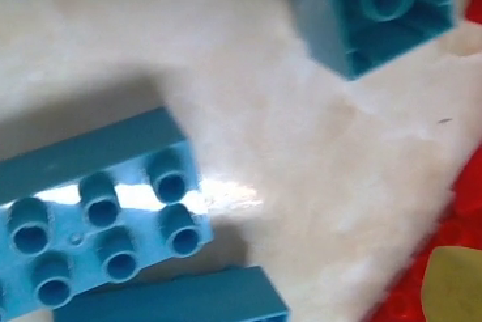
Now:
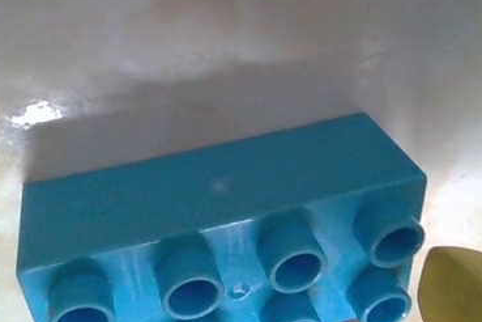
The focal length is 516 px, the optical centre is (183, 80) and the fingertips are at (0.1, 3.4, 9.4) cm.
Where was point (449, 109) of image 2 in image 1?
[239, 64]
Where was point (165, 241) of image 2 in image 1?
[10, 205]
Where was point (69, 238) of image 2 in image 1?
out of view
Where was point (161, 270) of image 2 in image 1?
[10, 226]
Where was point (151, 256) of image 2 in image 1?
[2, 217]
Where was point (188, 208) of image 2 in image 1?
[28, 183]
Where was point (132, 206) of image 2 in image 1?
out of view
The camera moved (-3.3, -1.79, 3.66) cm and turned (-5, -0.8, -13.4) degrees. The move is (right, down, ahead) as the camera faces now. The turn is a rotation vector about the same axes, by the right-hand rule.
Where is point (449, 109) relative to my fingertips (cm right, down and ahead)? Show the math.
Match in image 1: (239, 64)
Lens distortion: small
Corrected for the turn = (239, 64) rotated by (5, 0.8, 13.4) degrees = (254, 33)
Shift in x = 254 - 449 = -195 px
Pixels from centre = 254 - 183 = 71 px
Depth = (focal length × move right - pixels from centre × move ahead) / shift = (516 × (-3.3) - 71 × 3.66) / (-195) = (-1702.8 - 259.86) / (-195) = -1962.66 / (-195) = 10.1 cm
Right of the camera = (x - centre x) × depth / focal length = (449 - 183) × 10.1 / 516 = 5.2 cm
Down from the camera = (y - centre y) × depth / focal length = (109 - 80) × 10.1 / 516 = 0.6 cm
Offset = (right, down, depth) - fingertips = (5.2, 0.6, 10.1) - (0.1, 3.4, 9.4) = (5.1, -2.8, 0.7) cm
Would the fingertips close on that exact spot? no
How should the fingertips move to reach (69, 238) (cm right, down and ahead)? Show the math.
Match in image 1: out of view, so can't triangulate
Depth by eye ≈ 7.7 cm
Right of the camera = (x - centre x) × depth / focal length = (69 - 183) × 7.7 / 516 = -1.7 cm
Down from the camera = (y - centre y) × depth / focal length = (238 - 80) × 7.7 / 516 = 2.4 cm
Offset = (right, down, depth) - fingertips = (-1.7, 2.4, 7.7) - (0.1, 3.4, 9.4) = (-1.8, -1.0, -1.7) cm
Would the fingertips close on that exact spot? maybe
